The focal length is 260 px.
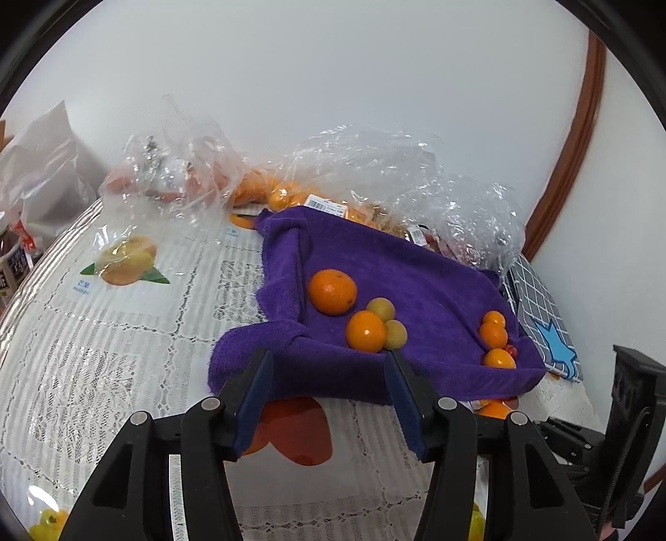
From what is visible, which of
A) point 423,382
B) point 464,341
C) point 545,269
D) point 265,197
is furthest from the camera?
point 545,269

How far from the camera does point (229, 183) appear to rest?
0.911ft

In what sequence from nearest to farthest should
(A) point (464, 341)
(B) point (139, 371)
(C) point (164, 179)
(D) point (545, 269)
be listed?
(B) point (139, 371), (C) point (164, 179), (A) point (464, 341), (D) point (545, 269)

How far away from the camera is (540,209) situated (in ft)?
1.788

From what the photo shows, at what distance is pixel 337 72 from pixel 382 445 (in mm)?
489

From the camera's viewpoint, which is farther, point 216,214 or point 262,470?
point 216,214

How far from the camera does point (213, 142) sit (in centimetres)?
24.0

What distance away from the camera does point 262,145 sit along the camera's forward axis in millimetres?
367

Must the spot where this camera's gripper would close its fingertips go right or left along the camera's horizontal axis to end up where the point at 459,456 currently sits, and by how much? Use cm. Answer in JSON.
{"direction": "right", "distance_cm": 3.6}

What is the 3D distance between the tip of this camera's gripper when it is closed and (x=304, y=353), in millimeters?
17

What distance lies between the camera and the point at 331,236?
1.011 feet

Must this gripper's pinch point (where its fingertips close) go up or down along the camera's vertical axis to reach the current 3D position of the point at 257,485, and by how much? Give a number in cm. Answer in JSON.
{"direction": "down", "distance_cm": 6.8}

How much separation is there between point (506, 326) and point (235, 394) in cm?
37.2

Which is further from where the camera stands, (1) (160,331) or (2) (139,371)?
(1) (160,331)

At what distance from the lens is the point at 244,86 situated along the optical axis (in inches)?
11.76

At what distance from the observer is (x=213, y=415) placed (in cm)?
6.7

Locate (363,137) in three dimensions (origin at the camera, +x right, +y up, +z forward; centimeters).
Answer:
(5.4, 23.6, 35.1)

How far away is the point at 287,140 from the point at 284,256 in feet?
0.891

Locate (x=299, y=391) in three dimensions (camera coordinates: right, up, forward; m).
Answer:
(-0.019, -0.065, 0.152)

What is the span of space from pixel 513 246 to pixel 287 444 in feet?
1.554

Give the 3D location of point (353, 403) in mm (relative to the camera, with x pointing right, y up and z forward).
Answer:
(17, -80, 167)

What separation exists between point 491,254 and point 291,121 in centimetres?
42.5

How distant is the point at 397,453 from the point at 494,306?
0.990ft

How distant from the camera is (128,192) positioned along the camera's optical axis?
17.6cm

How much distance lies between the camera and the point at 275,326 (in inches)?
5.64

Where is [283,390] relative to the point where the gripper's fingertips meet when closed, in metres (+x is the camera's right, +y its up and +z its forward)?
(-0.027, -0.027, 0.016)

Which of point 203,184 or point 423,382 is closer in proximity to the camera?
point 423,382
